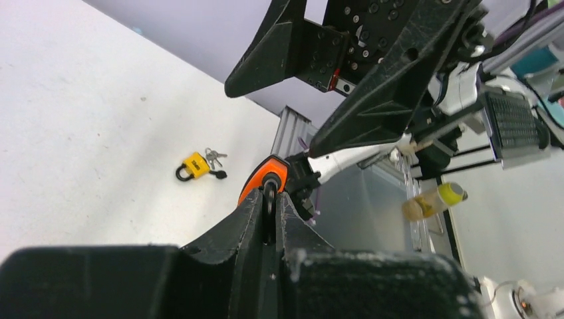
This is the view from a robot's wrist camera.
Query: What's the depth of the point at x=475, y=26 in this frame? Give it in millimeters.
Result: about 249 millimeters
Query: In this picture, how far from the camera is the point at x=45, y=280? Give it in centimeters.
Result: about 3 centimeters
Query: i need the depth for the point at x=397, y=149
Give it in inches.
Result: about 44 inches
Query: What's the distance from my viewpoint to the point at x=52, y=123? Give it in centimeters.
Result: about 50 centimeters
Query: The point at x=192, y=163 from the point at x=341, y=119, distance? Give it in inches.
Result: about 18 inches
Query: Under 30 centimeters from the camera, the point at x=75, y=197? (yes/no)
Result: no
